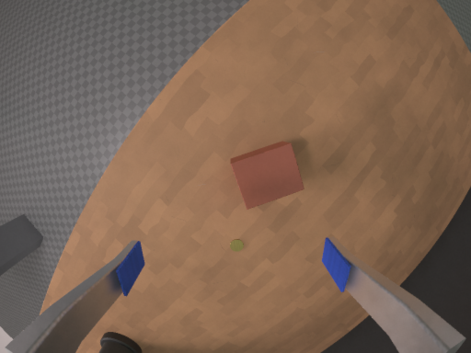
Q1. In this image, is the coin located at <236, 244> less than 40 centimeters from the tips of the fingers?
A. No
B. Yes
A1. B

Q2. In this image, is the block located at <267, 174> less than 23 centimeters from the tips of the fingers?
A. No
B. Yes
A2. B

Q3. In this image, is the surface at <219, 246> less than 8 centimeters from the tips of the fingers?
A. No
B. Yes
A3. A

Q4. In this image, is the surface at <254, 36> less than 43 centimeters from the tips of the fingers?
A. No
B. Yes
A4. B

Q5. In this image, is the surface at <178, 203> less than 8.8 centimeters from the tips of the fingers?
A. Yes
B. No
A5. B

